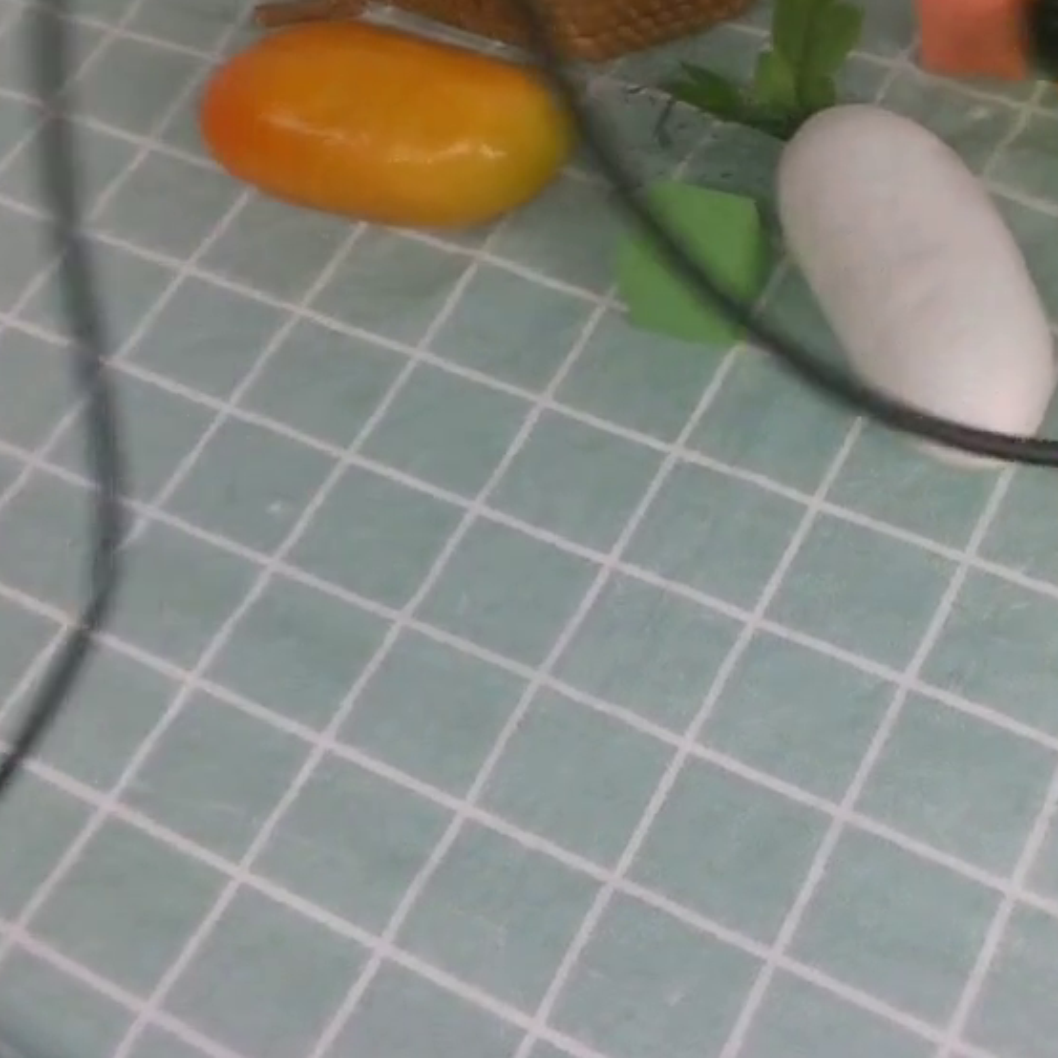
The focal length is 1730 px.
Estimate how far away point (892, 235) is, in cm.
48.5
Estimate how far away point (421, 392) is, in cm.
54.7
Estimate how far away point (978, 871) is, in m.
0.44
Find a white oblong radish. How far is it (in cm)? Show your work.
Location: (904, 249)
Edge pixels: (831, 325), (1007, 229)
Span in the image = √((1007 − 831)² + (325 − 229)²) = 200 px
Real span ≈ 5.7 cm
Distance from the camera = focal length × real span ÷ span in the image = 1730 × 5.7 ÷ 200 = 49.3 cm
